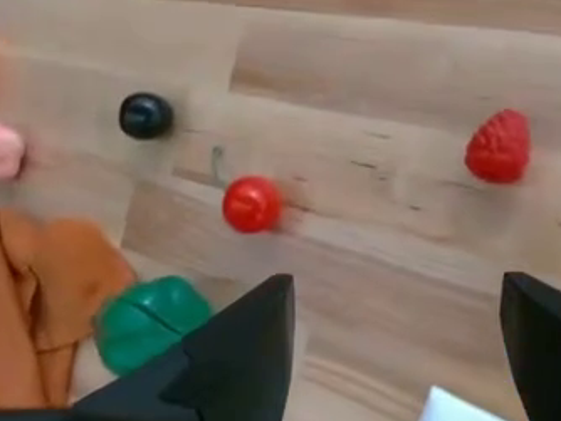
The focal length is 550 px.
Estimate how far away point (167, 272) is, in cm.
27.2
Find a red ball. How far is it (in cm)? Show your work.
Pixel: (251, 198)
Edges: (222, 204), (281, 204)
Apparent span = 281 - 222 = 59 px
True span ≈ 2.5 cm
Depth = focal length · true span / apparent span = 550 · 2.5 / 59 = 23.3 cm
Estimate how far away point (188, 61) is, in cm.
28.0
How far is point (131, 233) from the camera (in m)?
0.28
